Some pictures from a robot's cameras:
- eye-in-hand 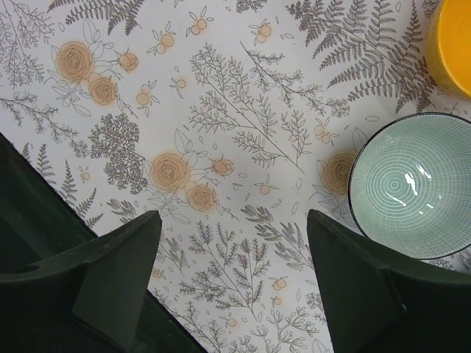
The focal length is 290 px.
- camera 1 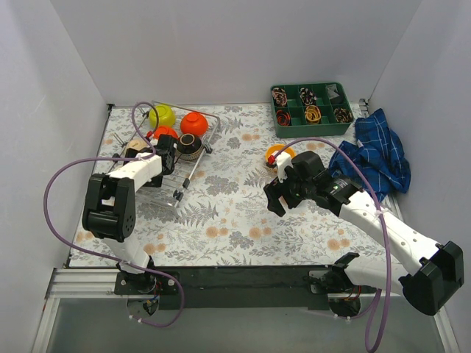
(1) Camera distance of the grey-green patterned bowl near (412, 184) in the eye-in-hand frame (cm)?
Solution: 25.6
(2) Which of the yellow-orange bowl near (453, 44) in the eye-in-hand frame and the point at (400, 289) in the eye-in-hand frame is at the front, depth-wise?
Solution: point at (400, 289) in the eye-in-hand frame
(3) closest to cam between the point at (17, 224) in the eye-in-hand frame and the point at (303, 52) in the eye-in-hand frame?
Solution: point at (303, 52) in the eye-in-hand frame
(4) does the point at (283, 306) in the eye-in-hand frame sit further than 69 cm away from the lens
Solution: Nope
